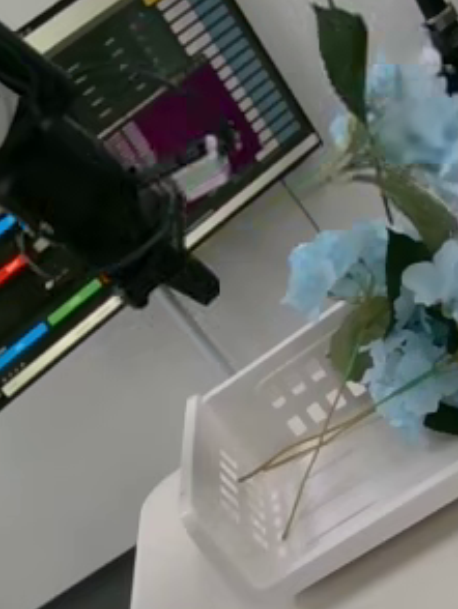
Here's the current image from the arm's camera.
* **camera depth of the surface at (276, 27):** 230.1 cm
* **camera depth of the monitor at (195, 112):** 215.8 cm
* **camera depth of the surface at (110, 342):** 251.7 cm
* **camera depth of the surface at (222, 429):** 84.9 cm
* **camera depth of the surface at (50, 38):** 207.1 cm
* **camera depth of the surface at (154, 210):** 66.7 cm
